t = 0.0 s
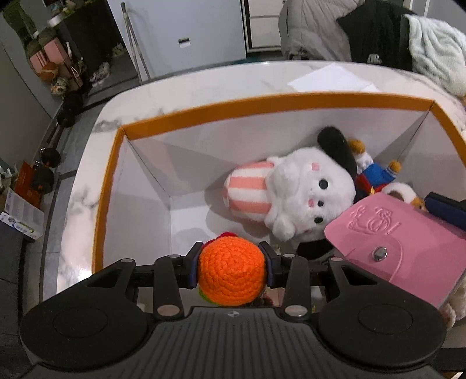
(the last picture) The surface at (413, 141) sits 18 cm from the camera.
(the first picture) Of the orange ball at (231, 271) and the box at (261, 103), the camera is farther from the box.
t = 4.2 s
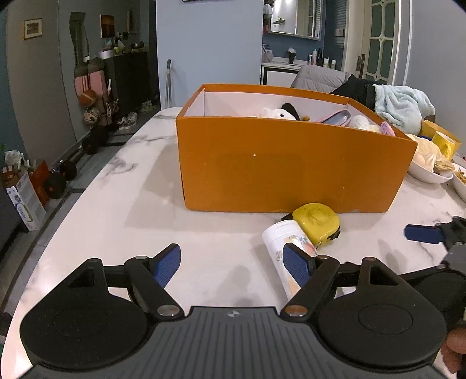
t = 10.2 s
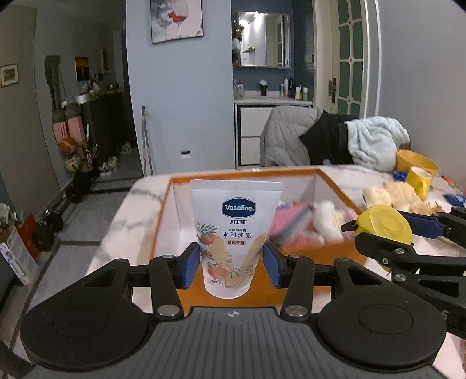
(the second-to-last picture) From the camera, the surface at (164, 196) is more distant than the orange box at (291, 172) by 6 cm.
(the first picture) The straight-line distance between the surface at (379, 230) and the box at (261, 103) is 12 cm.
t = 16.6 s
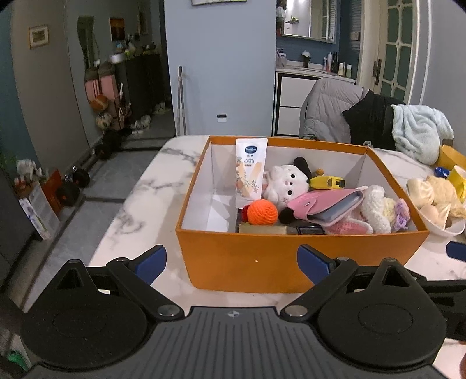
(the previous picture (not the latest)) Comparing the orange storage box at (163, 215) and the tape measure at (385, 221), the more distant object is the orange storage box.
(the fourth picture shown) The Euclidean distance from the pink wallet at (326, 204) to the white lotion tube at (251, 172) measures 13 cm.
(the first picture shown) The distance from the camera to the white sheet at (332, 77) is 33 cm.
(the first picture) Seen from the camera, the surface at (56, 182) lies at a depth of 129 cm.
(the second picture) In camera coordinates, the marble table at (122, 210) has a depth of 26 cm.
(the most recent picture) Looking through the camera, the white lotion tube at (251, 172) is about 33 cm away.
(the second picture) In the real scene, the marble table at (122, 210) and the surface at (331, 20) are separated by 264 cm, point to point.
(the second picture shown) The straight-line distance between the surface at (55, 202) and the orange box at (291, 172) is 188 cm.
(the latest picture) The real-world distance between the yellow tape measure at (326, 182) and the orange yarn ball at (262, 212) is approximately 11 cm.
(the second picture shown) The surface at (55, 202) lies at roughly 133 cm from the camera.
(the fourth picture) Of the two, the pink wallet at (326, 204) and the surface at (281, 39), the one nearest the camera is the pink wallet at (326, 204).
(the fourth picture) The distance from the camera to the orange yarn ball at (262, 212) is 28 cm.
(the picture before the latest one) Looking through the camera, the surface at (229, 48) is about 154 cm away.
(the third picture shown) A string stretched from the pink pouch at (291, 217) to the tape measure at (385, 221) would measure 15 cm.
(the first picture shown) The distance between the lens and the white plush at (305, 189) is 15 cm.
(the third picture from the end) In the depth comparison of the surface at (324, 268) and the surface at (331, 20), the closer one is the surface at (324, 268).
